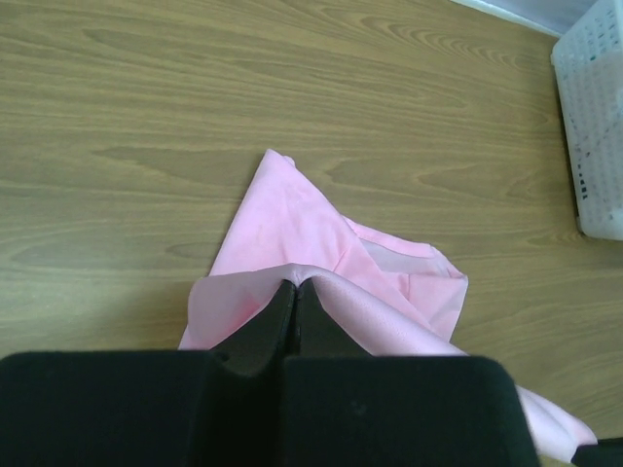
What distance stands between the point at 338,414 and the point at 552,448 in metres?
0.277

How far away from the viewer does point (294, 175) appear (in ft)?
1.075

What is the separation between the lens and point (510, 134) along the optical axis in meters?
0.473

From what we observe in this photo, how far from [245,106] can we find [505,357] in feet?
1.231

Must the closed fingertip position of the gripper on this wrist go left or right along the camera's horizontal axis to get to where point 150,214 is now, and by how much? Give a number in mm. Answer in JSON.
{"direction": "left", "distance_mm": 117}

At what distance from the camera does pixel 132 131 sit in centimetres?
28.8

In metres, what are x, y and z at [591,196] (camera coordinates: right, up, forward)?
(0.351, 0.053, 0.477)

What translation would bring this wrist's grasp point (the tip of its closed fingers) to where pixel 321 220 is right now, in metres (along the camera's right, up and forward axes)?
(0.013, 0.034, 0.183)

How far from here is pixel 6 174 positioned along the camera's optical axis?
25.1 centimetres

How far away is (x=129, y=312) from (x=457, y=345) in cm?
30.8

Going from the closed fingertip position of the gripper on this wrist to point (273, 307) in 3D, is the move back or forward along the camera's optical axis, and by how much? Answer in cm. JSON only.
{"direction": "back", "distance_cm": 4.0}

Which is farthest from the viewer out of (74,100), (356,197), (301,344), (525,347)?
(525,347)

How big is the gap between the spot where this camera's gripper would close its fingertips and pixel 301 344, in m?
0.067

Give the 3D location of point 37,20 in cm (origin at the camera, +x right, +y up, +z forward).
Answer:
(-19.9, 15.7, 27.2)

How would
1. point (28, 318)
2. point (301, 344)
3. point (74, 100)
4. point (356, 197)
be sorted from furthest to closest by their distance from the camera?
1. point (356, 197)
2. point (74, 100)
3. point (28, 318)
4. point (301, 344)

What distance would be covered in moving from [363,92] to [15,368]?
0.394 meters

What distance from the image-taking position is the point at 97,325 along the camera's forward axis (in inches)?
10.27

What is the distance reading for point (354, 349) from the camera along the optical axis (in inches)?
3.15

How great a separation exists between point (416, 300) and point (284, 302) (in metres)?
0.276

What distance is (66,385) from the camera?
0.032 metres

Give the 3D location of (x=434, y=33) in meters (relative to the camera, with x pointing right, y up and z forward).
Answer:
(0.141, 0.239, 0.442)

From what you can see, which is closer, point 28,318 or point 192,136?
point 28,318

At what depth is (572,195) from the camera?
510 millimetres

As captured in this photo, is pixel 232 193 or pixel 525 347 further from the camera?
pixel 525 347

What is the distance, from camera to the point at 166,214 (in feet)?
0.952

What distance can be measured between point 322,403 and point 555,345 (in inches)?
20.67

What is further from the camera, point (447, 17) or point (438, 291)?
point (447, 17)
